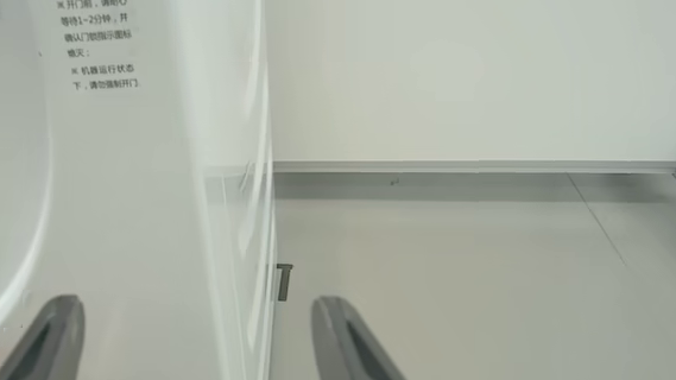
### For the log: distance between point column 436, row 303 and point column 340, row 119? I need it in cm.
27.9 centimeters

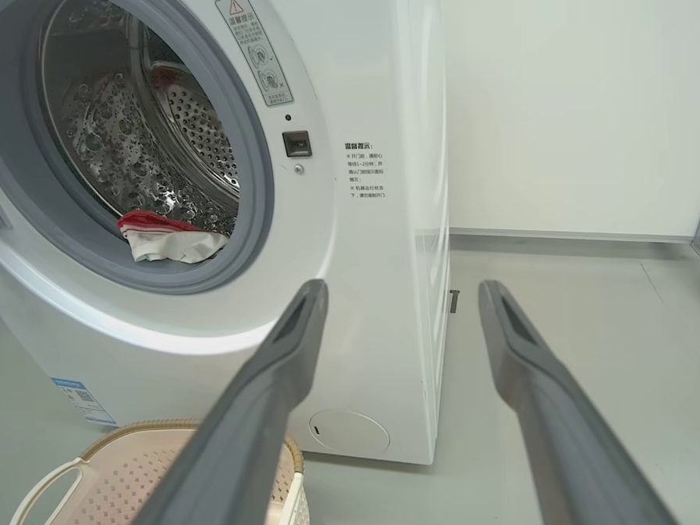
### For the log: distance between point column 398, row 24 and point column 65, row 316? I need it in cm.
50.0 centimeters

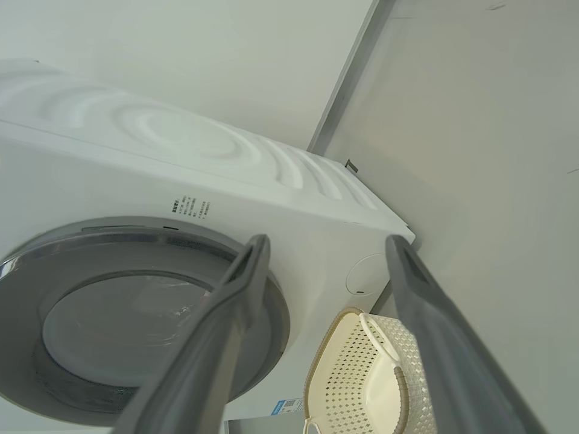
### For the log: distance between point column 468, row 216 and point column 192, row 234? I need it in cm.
44.9 centimeters

